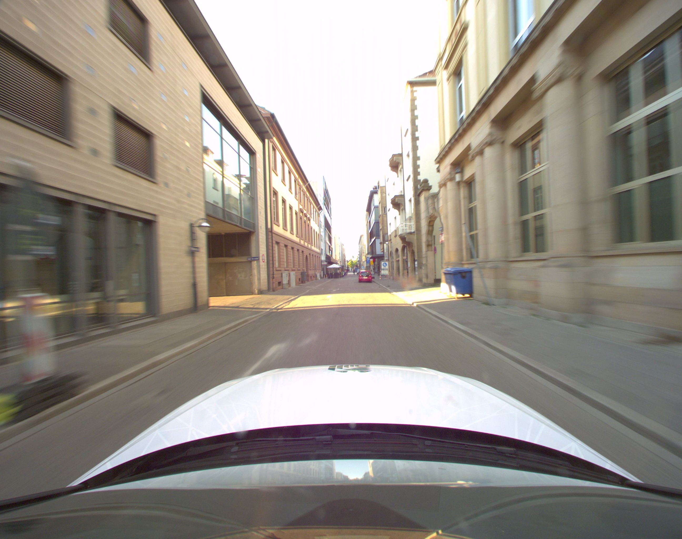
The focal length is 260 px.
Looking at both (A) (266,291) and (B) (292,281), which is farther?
(B) (292,281)

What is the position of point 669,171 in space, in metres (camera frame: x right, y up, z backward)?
(5.78, 1.71, -4.56)

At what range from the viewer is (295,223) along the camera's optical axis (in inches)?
1135

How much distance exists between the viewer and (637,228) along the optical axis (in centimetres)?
509

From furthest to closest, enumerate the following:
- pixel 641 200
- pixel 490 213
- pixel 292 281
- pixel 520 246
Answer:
pixel 292 281 → pixel 490 213 → pixel 520 246 → pixel 641 200

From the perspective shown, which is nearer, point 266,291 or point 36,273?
point 36,273

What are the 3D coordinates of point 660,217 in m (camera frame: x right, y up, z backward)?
(5.83, 0.92, -4.73)

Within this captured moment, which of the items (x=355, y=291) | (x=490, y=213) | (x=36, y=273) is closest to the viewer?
(x=36, y=273)

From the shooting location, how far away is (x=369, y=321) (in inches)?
300

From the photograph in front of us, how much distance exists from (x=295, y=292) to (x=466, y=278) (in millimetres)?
12855

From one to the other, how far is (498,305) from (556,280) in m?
2.80

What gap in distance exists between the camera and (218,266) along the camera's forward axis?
1733 cm

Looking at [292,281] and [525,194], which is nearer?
[525,194]

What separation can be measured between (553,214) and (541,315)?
2.55 meters

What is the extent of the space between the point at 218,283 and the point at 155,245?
9637 millimetres

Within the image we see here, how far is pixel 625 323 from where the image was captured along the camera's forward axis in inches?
197

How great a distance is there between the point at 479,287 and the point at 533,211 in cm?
320

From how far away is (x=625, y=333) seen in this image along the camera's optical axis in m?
4.77

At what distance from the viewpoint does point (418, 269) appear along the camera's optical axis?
1995 cm

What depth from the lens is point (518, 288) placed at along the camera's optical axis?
823 centimetres

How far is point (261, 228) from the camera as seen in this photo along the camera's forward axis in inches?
704

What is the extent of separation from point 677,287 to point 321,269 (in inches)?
1865

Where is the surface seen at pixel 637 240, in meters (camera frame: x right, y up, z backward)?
(5.85, 0.53, -5.11)
